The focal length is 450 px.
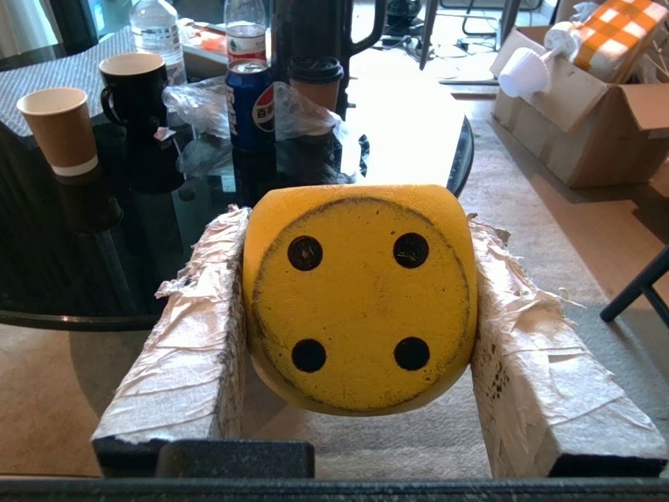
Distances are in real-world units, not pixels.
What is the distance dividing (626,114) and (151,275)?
1.35 m

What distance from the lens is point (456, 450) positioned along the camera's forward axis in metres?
0.79

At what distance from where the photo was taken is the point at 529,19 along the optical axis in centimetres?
267.2

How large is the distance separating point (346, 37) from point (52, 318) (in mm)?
616

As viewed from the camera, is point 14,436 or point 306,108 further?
point 14,436

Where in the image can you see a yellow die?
(358, 299)

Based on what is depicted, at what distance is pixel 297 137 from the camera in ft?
2.27

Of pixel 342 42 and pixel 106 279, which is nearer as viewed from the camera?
pixel 106 279

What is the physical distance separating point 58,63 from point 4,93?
15.5cm

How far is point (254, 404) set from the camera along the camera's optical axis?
82.8cm

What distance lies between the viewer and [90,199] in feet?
1.82

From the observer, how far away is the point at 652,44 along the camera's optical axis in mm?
1342

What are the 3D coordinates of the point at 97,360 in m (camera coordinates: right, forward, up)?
(-0.475, 0.875, -0.219)

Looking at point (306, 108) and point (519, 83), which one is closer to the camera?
point (306, 108)

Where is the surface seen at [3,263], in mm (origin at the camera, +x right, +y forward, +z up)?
(-352, 461, -14)

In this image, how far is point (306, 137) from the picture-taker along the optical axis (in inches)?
27.56

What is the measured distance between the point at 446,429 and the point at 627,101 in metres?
0.98

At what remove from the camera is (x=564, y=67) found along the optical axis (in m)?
1.33
